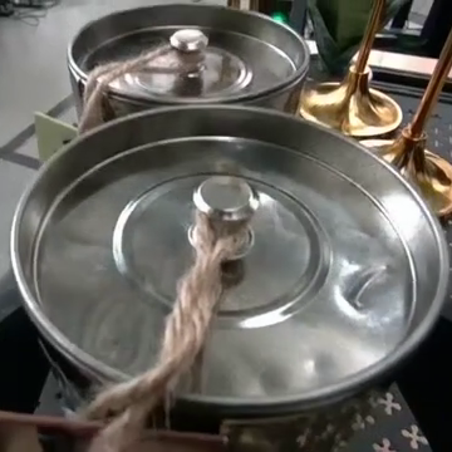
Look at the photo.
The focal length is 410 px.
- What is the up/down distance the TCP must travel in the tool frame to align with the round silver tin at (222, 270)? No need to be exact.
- Up: 17 millimetres.
